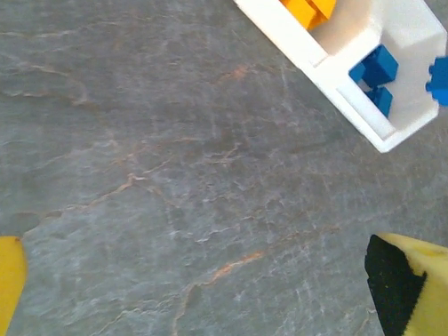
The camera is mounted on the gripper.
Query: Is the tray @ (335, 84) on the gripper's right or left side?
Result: Right.
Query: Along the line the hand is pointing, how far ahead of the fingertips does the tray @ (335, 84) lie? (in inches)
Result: 10.6 inches.
